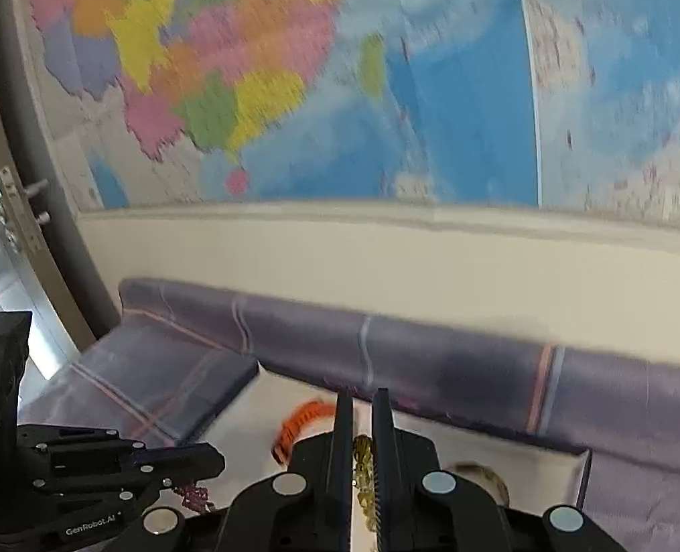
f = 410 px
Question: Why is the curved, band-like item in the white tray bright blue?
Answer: It isn't blue; the curved, band-like item in the tray is orange.

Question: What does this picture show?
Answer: Black robotic gripper jaws reach over a white tray holding a few small, bracelet-like items, with a colourful map on the wall behind.

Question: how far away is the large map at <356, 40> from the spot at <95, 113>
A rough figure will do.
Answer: Around 0.42 meters.

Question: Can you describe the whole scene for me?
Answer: A black gripper is in the foreground, holding or hovering by a string of yellowish beads above a shallow white tray with an orange band and another ring-shaped item. The tray rests on a greyish-purple cloth with striped lines, and another black gripper arm at the left is near some dark pink beads. Behind it all is a pale wall with a large colourful map, and part of a door is visible on the left.

